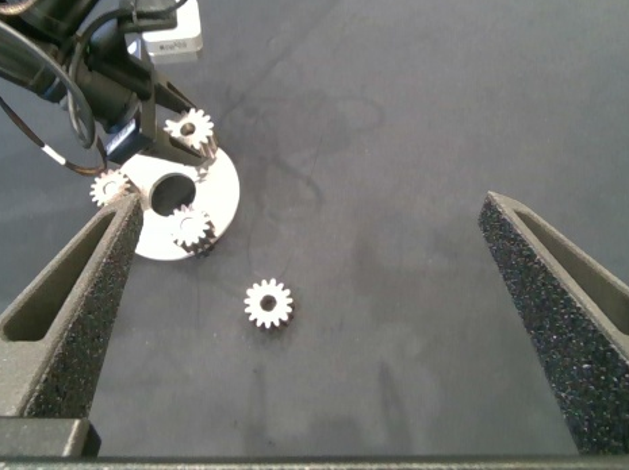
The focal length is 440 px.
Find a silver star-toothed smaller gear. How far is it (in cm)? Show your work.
Position in the image: (269, 301)
Edge pixels: (245, 303), (292, 303)
Apparent size = 292 - 245 = 47 px
Real size ≈ 4.1 cm
Distance from the camera = focal length * real size / apparent size = 440 * 4.1 / 47 = 38.4 cm
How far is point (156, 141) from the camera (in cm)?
35.2
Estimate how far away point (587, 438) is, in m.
0.08
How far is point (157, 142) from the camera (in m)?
0.36
